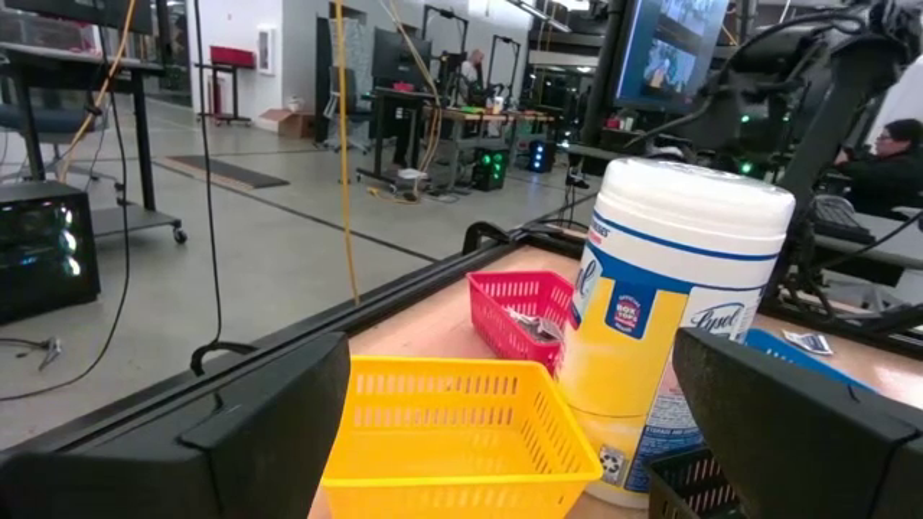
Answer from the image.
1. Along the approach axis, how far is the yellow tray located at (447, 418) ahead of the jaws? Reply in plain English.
The forward distance from the fingertips along the gripper's axis to the yellow tray located at (447, 418) is 181 mm.
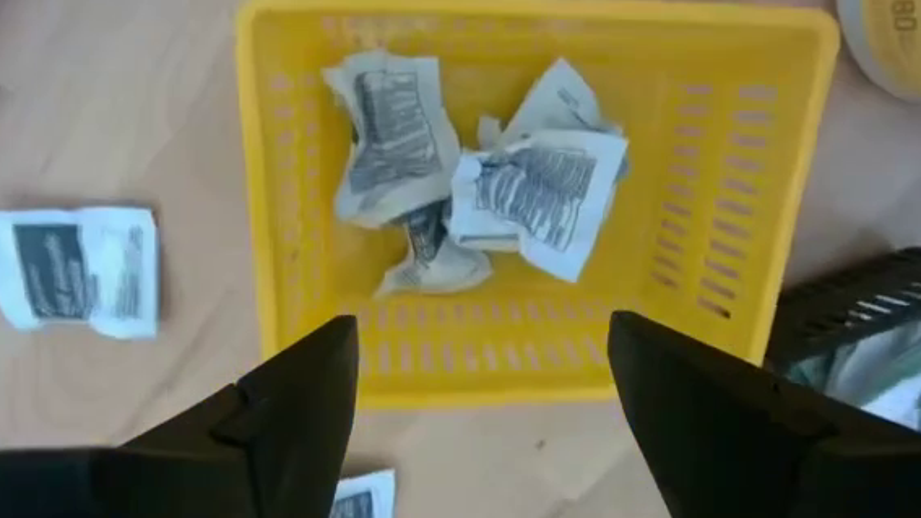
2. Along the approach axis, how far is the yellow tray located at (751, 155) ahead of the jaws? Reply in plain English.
The forward distance from the fingertips along the gripper's axis to the yellow tray located at (751, 155) is 61 mm.
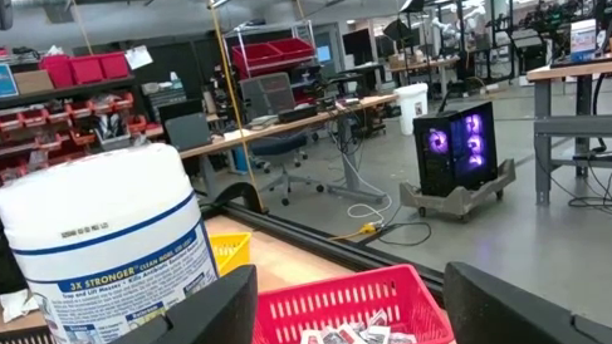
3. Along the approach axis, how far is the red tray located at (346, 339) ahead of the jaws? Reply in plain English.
The forward distance from the fingertips along the gripper's axis to the red tray located at (346, 339) is 179 mm.
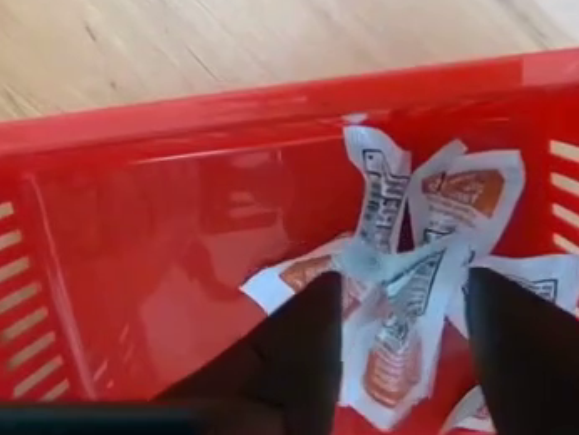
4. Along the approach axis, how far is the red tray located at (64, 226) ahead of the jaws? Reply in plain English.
The forward distance from the fingertips along the gripper's axis to the red tray located at (64, 226) is 29 mm.
